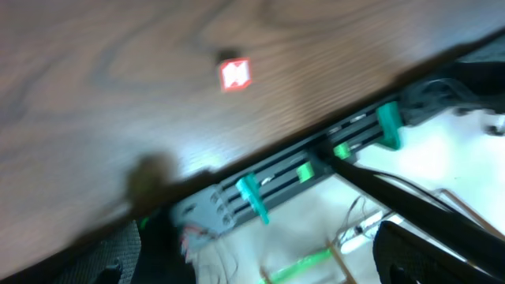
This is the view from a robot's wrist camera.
Estimate the width of the red-bordered block @ column 233, row 69: is it above 5 cm?
Options: Yes | No
Answer:
No
Which 3D move takes the red-bordered block @ column 233, row 69 to the green block @ column 304, row 170, stated as camera left/right, up/down and forward/back distances?
Options: 9.3 cm right, 12.3 cm down, 7.0 cm forward | 9.3 cm left, 12.3 cm up, 7.0 cm forward | 9.3 cm left, 12.3 cm down, 7.0 cm forward | 9.3 cm right, 12.3 cm up, 7.0 cm forward
Answer:
9.3 cm right, 12.3 cm down, 7.0 cm forward
